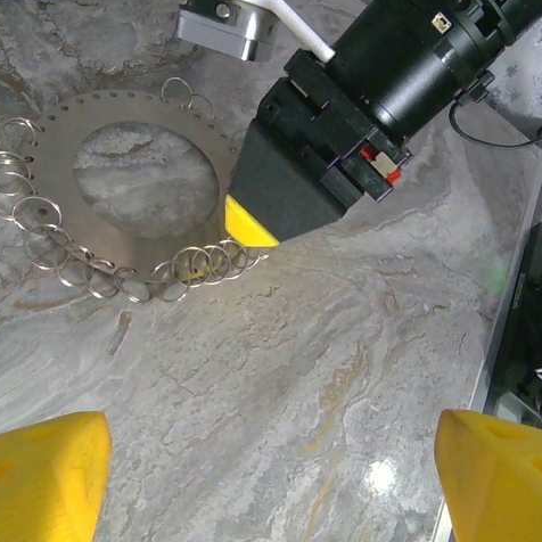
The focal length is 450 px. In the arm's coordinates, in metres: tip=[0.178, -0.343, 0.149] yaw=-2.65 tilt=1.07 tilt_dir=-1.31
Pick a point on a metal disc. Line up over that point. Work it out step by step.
Metal disc: at (71, 121)
Where the gripper would land: (156, 498)
Offset right in the picture ≈ -0.082 m
Offset up in the picture ≈ 0.199 m
Picture right, in the arm's axes = (cos(yaw), sin(yaw)) = (cos(-2.65), sin(-2.65)) = (-0.882, -0.472)
Picture up, in the arm's axes = (-sin(yaw), cos(yaw)) = (0.472, -0.882)
Move = offset right × picture right + offset up × picture up = -0.082 × (-0.882, -0.472) + 0.199 × (0.472, -0.882) = (0.166, -0.137) m
Goal = tip + move = (0.178, -0.343) + (0.166, -0.137) = (0.344, -0.480) m
Length of the move = √(0.166² + (-0.137)²) = 0.215 m
Lined up already (within 0.02 m)? 0.215 ≥ 0.02, so no
